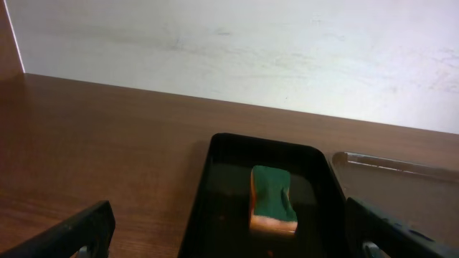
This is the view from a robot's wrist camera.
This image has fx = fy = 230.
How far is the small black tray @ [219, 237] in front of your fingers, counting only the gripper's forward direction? About 11.9 cm along the axis.
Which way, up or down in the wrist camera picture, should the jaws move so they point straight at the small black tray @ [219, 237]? Down from the camera's view.
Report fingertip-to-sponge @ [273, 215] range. 20.5 cm in a straight line.
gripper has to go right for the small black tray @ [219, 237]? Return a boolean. false
